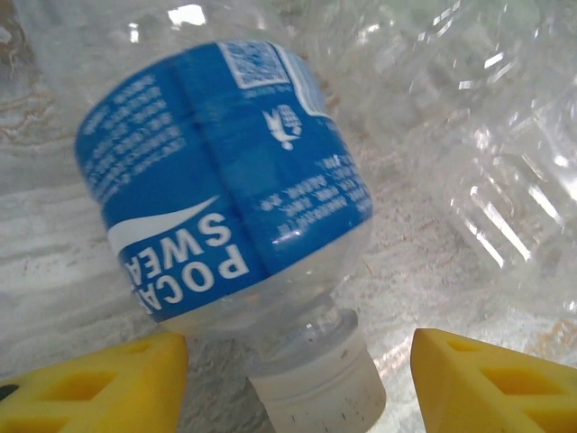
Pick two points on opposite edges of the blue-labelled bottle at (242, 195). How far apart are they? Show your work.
True span ≈ 5.6 cm
Edges: (111, 248), (349, 153)
Span in pixels = √((349 - 111)² + (248 - 153)²) = 256 px
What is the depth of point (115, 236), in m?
0.074
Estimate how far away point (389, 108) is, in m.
0.147
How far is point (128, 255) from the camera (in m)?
0.072
